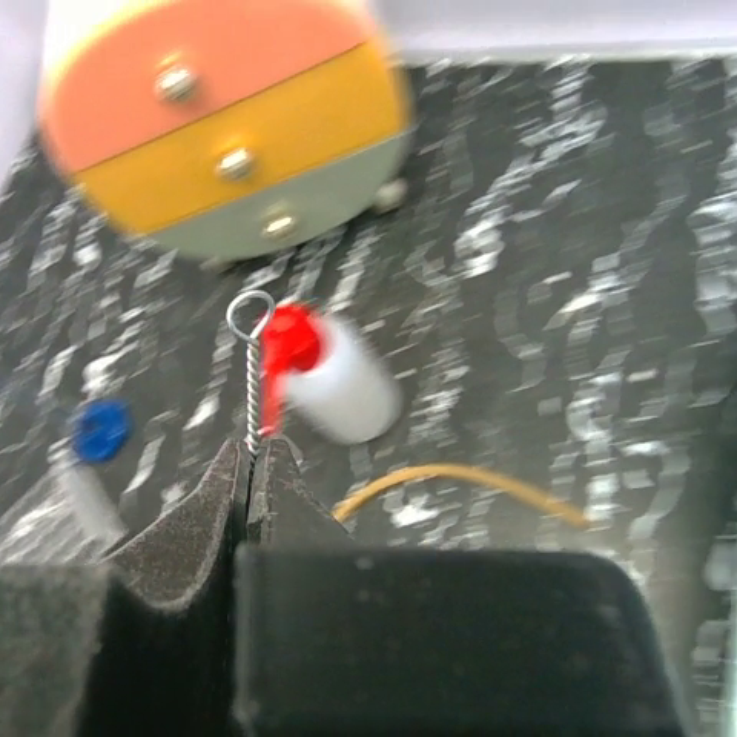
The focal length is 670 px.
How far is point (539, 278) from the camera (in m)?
0.47
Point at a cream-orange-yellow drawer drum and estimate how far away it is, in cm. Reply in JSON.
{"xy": [229, 125], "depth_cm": 42.2}
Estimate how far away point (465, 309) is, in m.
0.49
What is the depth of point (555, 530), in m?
0.41
